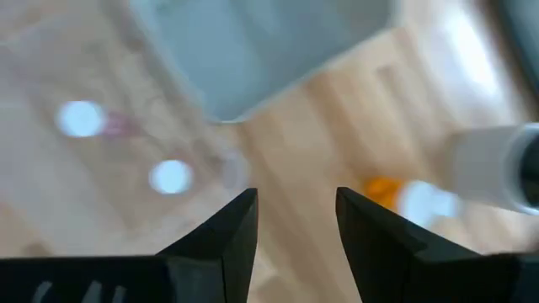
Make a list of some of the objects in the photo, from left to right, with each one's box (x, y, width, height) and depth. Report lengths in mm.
1. clear plastic container: [0, 0, 247, 255], 254 mm
2. white bottle cap: [56, 101, 50, 36], 193 mm
3. white bottle cap: [149, 160, 44, 34], 259 mm
4. white bottle cap: [398, 181, 64, 47], 264 mm
5. white mug: [450, 124, 89, 91], 304 mm

